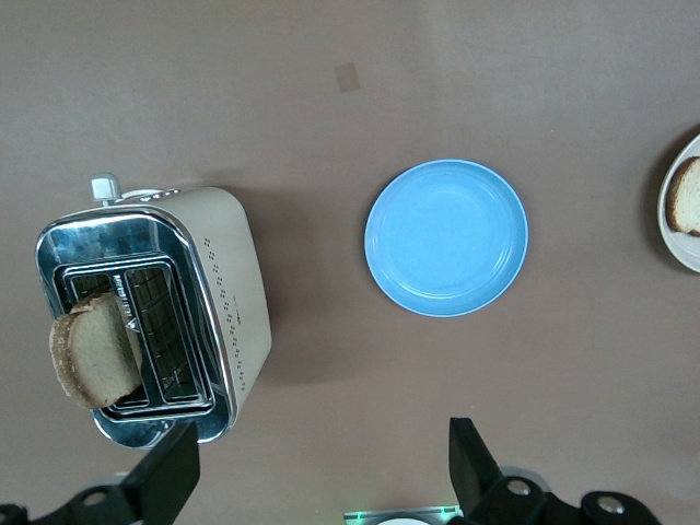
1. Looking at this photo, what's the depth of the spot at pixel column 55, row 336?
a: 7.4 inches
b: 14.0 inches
b
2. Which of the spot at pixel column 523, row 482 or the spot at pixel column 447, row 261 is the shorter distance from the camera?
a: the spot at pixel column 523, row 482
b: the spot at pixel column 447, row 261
a
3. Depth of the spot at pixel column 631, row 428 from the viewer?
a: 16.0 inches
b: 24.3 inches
b
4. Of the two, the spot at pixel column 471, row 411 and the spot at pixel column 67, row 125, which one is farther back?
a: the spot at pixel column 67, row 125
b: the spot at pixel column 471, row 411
b
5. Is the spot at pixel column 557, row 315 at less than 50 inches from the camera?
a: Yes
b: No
a
